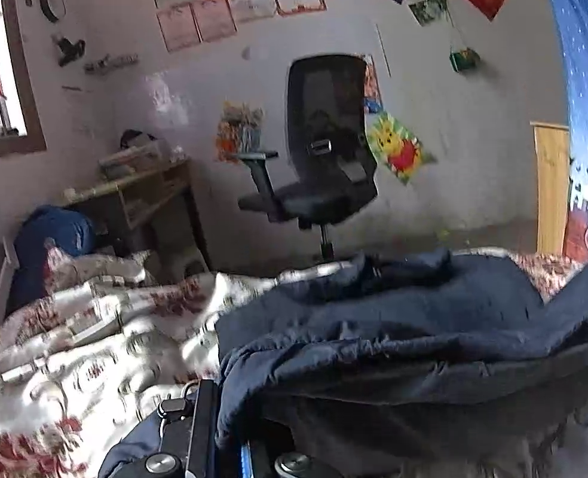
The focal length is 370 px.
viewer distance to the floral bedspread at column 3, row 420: 1.0 ft
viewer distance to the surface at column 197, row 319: 2.2 ft
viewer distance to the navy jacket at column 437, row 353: 0.3 ft
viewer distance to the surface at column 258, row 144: 6.8 ft
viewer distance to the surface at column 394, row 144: 7.0 ft
